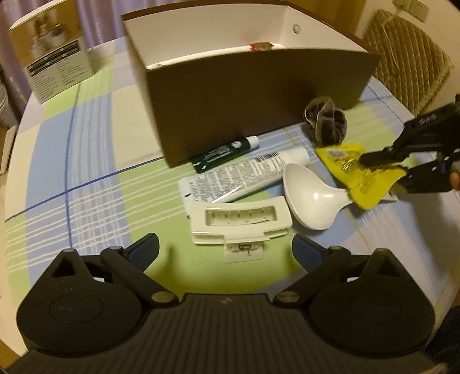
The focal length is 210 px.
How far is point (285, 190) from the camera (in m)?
0.18
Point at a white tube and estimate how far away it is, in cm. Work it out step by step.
Position in the image: (227, 183)
Edges: (182, 198), (307, 153)
Apparent size = √((307 − 182)² + (198 − 153)²) = 133 px
Physical size ≈ 13.9 cm
Depth = focal length × physical size ÷ apparent size = 210 × 13.9 ÷ 133 = 21.9 cm
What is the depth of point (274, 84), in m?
0.19
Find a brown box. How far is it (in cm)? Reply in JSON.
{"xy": [210, 92], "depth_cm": 17.0}
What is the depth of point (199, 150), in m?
0.23
